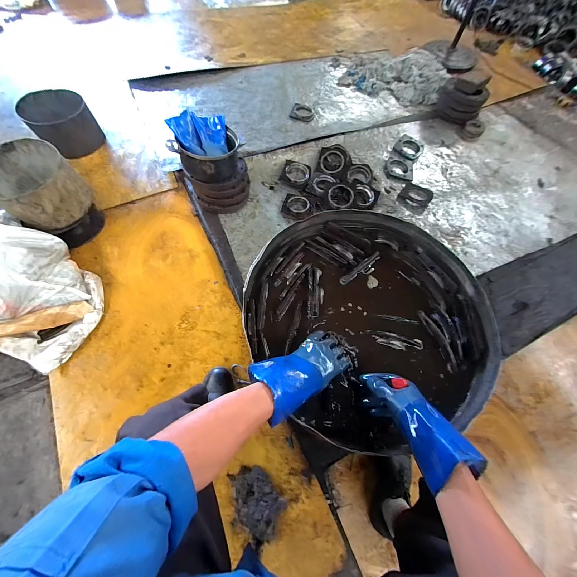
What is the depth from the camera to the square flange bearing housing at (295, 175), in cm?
127.1
